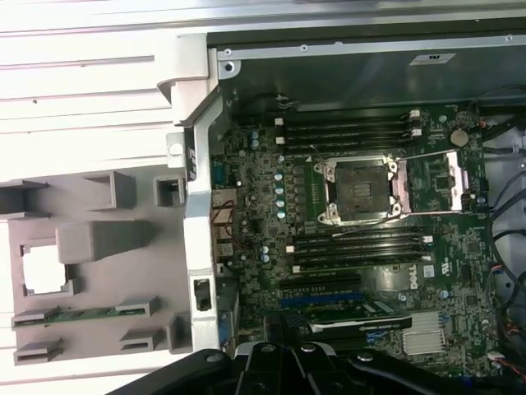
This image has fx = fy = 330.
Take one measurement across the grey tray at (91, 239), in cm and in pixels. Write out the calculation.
Physical size ≈ 20.3 cm
Edge pixels: (90, 173), (102, 355)
Size in the image = √((102 − 90)² + (355 − 173)²) = 182 px
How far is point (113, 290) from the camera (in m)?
0.362
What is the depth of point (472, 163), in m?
0.367
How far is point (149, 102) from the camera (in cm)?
37.8
